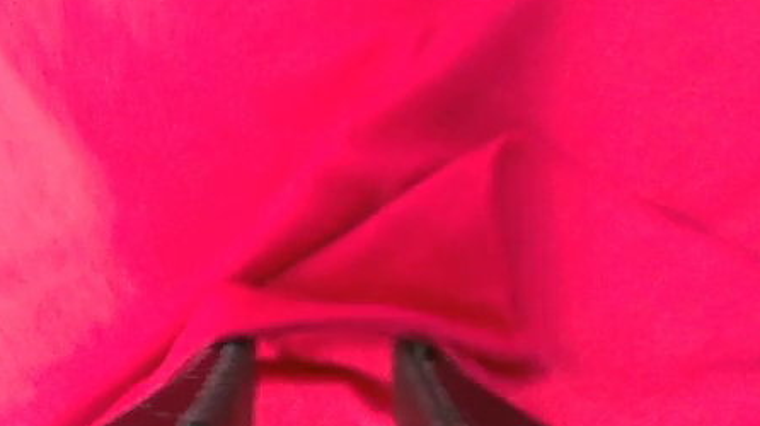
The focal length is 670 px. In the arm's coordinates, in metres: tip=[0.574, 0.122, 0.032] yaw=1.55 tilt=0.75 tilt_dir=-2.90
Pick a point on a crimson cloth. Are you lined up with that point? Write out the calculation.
Crimson cloth: at (128, 103)
Where the gripper would land if lowered vertically: (331, 331)
Gap right in the image: about -0.052 m
Gap up in the image: about 0.054 m
Image right, in the arm's axes = (cos(yaw), sin(yaw)) = (cos(1.55), sin(1.55)) = (0.021, 1.000)
Image up, in the arm's axes = (-sin(yaw), cos(yaw)) = (-1.000, 0.021)
Move = gap right * image right + gap up * image up = -0.052 * (0.021, 1.000) + 0.054 * (-1.000, 0.021) = (-0.055, -0.051) m
Goal = tip + move = (0.574, 0.122) + (-0.055, -0.051) = (0.519, 0.071) m
Distance to move = sqrt((-0.055)^2 + (-0.051)^2) = 0.075 m
Lined up (within 0.02 m)? 0.075 >= 0.02, so no
